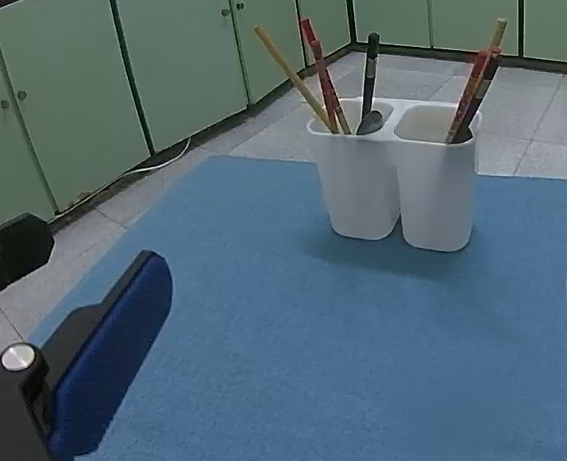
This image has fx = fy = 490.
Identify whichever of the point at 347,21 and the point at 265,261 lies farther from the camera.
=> point at 347,21
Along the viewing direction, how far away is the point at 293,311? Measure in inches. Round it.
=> 16
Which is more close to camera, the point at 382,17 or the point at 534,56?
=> point at 534,56
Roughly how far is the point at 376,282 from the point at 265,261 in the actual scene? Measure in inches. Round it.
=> 4
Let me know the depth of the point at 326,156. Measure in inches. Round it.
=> 17
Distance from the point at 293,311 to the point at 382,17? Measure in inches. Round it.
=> 87
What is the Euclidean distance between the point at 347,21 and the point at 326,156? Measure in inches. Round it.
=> 86
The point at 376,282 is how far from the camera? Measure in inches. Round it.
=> 17
